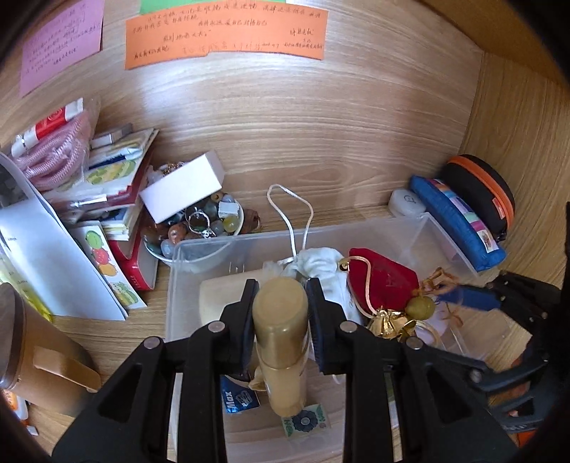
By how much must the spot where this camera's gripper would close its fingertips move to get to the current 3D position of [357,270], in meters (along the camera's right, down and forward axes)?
(0.060, -0.002, 0.042)

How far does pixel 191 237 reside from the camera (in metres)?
0.182

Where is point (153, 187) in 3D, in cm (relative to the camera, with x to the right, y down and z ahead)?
(-11.3, -3.7, 16.1)

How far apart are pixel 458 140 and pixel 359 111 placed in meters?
0.246

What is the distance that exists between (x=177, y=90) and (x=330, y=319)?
23.3cm

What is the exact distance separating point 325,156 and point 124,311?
0.976 ft

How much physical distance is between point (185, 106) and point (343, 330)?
233 millimetres

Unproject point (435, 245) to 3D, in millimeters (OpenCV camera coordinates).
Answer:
(165, 16, 197)

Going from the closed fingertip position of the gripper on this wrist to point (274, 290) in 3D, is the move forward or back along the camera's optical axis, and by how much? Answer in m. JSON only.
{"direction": "back", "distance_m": 0.035}

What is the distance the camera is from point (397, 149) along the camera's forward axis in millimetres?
286

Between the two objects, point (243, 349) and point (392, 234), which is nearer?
point (243, 349)

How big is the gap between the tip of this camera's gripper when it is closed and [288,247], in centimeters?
5.5

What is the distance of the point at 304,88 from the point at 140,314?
298 mm

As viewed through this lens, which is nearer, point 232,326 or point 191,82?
point 232,326

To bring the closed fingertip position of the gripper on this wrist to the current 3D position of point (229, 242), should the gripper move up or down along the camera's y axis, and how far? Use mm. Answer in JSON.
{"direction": "up", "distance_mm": 26}

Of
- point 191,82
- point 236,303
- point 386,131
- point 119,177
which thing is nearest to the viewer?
point 236,303

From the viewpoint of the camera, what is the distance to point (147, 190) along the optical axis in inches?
6.32

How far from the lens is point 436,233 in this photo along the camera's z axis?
0.194 metres

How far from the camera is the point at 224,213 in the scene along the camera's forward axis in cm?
21.3

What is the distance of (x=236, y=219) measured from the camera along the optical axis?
8.40 inches

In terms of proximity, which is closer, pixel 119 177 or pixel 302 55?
pixel 119 177

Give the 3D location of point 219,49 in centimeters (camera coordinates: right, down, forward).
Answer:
(-6.3, -17.5, 15.0)

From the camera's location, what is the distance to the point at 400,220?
19.9cm

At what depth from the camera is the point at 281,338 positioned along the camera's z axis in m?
0.079

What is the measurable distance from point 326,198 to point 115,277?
0.280 metres

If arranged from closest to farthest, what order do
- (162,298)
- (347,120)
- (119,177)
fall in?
(119,177)
(162,298)
(347,120)

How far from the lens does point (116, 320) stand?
6.55 inches
